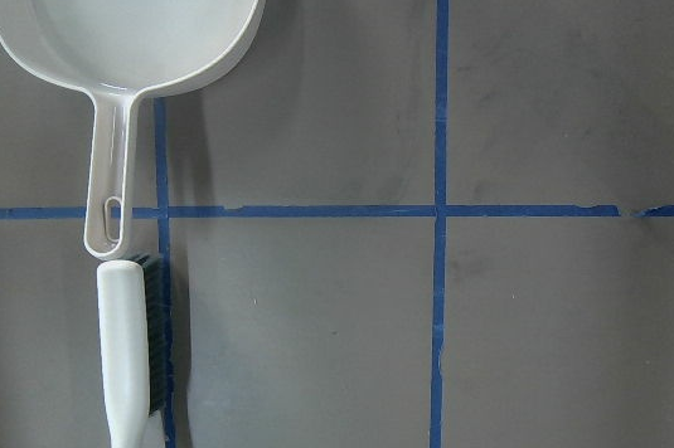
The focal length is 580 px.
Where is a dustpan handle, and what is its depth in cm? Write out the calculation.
Location: (108, 228)
Edge pixels: (105, 260), (116, 96)
Size in the image = √((116 - 105)² + (260 - 96)²) = 164 px
Actual size ≈ 13.1 cm
Depth = focal length × actual size / size in the image = 580 × 13.1 / 164 = 46.3 cm
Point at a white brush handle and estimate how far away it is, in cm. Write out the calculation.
Location: (120, 278)
Edge pixels: (106, 410), (147, 410)
Size in the image = 147 - 106 = 41 px
Actual size ≈ 3.3 cm
Depth = focal length × actual size / size in the image = 580 × 3.3 / 41 = 46.7 cm
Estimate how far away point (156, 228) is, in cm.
51.6
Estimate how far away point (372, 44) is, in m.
0.491
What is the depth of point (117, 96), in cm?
46.7
